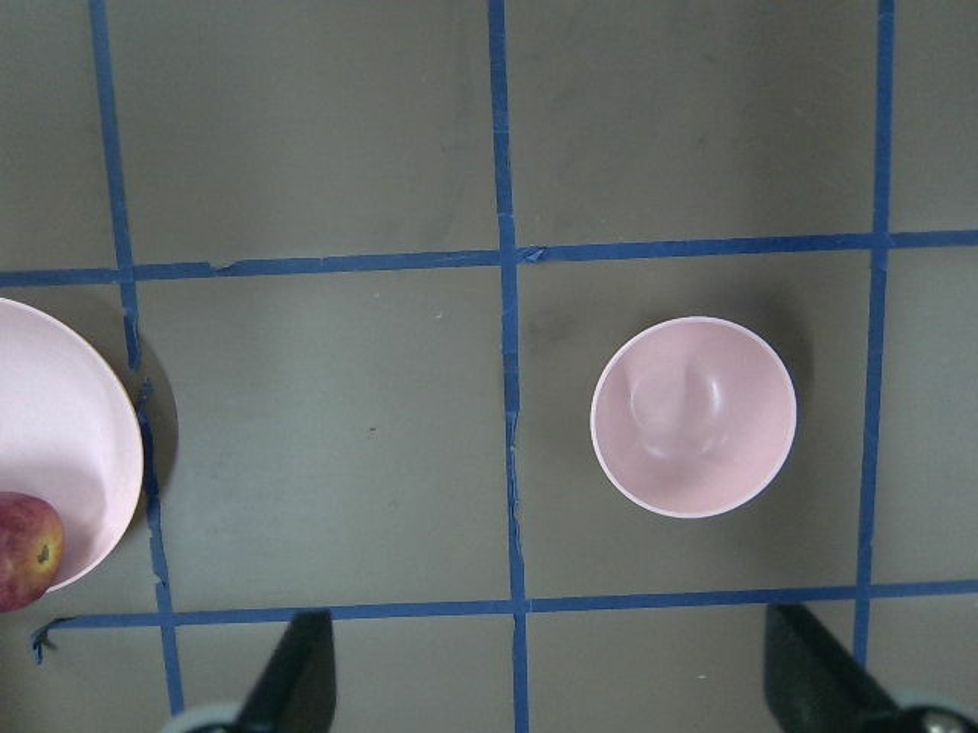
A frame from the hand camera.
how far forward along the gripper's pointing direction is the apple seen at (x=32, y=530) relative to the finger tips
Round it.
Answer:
25 centimeters.
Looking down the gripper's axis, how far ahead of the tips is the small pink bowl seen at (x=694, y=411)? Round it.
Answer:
30 centimeters.
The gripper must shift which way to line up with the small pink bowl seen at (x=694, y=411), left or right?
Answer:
Right.
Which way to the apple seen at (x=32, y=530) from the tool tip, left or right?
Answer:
Left.
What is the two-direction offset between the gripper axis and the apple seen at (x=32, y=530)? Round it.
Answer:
Left by 29 centimeters / down by 7 centimeters.
